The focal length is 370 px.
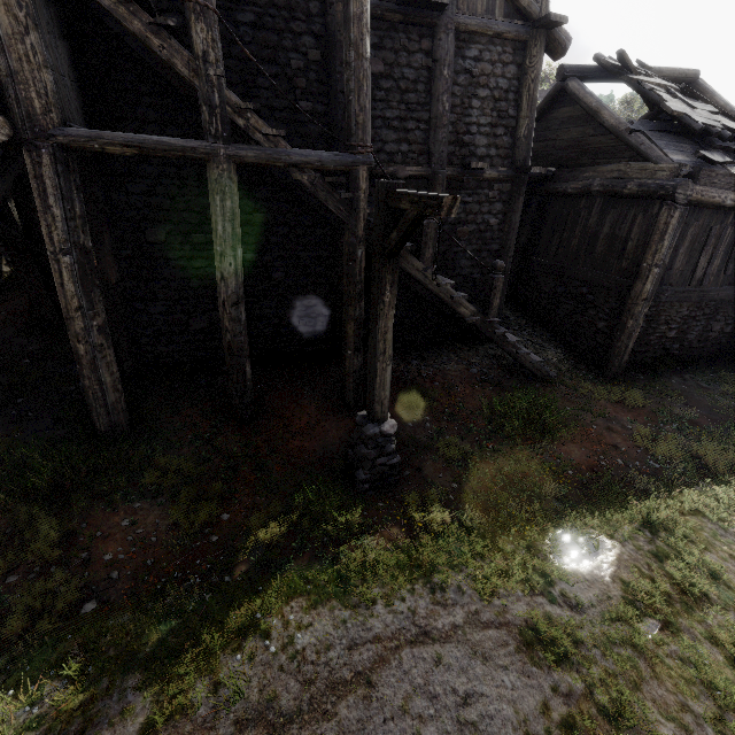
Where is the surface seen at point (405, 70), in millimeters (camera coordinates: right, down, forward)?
(844, -6513, 8062)

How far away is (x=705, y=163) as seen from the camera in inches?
375

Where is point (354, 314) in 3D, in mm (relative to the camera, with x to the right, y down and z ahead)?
(-272, -1098, 7559)

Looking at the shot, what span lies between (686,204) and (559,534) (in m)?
9.12

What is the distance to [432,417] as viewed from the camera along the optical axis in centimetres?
855

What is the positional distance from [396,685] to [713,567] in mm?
4939

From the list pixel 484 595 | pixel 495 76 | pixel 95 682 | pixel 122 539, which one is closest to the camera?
pixel 95 682

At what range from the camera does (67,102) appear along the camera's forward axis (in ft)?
18.6

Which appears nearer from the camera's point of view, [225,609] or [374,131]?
[225,609]

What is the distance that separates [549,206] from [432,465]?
1064 cm

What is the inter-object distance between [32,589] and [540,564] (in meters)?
6.41

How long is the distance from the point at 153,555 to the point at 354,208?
635 cm

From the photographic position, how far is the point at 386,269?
4.95 meters

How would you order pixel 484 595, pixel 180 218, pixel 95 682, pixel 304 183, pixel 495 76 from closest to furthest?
pixel 95 682, pixel 484 595, pixel 304 183, pixel 180 218, pixel 495 76

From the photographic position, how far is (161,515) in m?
5.62

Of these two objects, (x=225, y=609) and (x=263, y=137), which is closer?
(x=225, y=609)

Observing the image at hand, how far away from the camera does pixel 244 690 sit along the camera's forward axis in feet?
12.0

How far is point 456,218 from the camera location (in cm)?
973

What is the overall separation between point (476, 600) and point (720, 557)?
399cm

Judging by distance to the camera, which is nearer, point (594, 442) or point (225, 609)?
point (225, 609)

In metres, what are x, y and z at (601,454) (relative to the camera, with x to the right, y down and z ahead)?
(4.92, 1.82, 7.73)

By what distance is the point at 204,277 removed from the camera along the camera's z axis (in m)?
8.48

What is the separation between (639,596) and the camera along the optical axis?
15.6 ft
